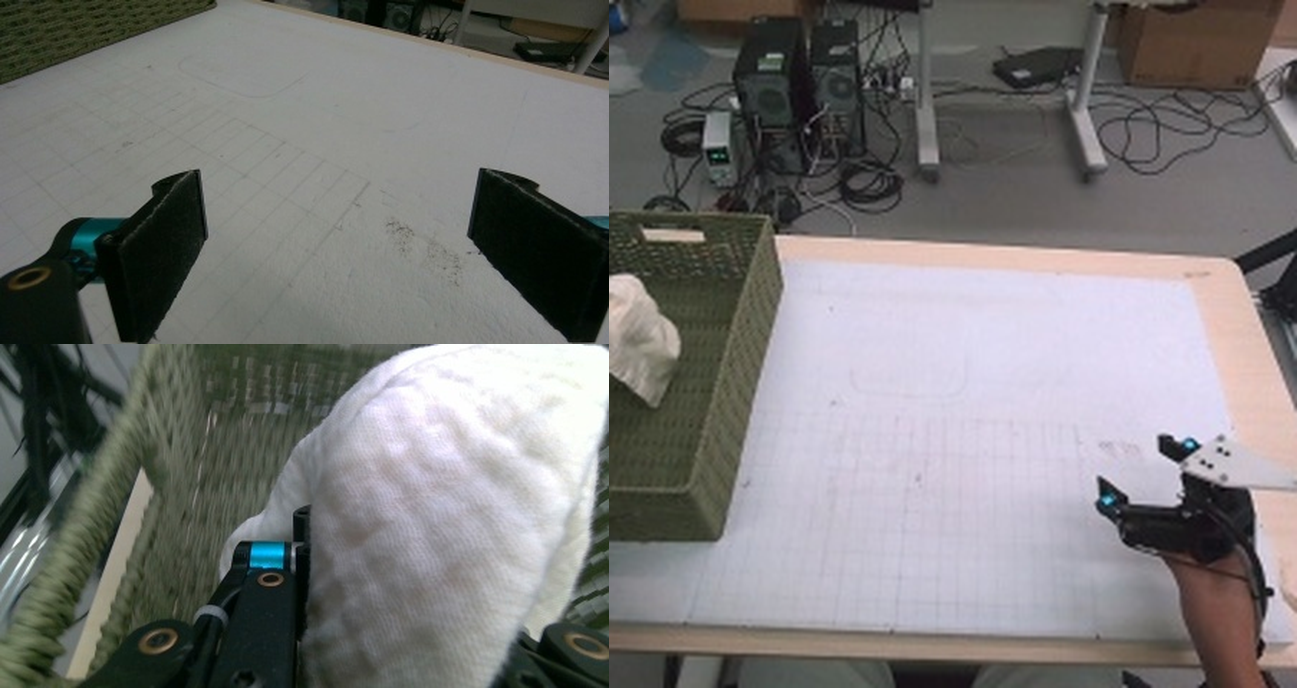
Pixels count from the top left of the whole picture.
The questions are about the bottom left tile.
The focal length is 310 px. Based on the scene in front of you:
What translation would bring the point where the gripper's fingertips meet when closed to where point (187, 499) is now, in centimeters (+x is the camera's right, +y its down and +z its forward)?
(-9.1, -1.7, 10.1)

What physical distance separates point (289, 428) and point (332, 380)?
0.177 ft

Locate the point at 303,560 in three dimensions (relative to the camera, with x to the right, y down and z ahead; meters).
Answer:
(0.000, 0.013, 0.089)

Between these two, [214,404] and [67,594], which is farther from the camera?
[214,404]

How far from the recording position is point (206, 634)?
0.212ft

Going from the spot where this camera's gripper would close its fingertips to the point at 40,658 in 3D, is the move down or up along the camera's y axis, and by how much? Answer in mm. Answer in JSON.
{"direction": "down", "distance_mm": 26}

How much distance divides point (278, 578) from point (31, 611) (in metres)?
0.056

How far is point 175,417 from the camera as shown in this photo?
169mm

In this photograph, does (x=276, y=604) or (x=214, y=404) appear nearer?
(x=276, y=604)

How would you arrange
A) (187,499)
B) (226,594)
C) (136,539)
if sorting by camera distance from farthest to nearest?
(187,499) → (136,539) → (226,594)

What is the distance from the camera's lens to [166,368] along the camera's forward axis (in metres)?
0.147

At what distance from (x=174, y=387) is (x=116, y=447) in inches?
3.00

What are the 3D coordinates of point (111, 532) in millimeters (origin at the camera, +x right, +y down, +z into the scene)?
(-62, 6, 100)

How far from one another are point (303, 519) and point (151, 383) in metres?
0.088

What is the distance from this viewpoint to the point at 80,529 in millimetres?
85

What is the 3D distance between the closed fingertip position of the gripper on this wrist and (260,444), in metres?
0.169

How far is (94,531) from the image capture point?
88 mm

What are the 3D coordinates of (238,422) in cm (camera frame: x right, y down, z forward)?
(-5.8, -8.2, 27.5)

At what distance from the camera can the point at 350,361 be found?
0.247 meters

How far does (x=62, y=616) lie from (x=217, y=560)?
0.124 meters

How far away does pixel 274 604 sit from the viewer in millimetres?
67

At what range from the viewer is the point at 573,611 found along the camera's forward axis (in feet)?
0.641

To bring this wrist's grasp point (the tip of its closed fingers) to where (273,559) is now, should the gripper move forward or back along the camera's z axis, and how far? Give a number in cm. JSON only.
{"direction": "back", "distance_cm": 2.3}

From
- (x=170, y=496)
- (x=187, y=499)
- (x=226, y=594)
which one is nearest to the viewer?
(x=226, y=594)

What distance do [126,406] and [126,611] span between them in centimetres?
7.6

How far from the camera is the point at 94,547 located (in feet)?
0.289

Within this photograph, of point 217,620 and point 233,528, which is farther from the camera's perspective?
point 233,528
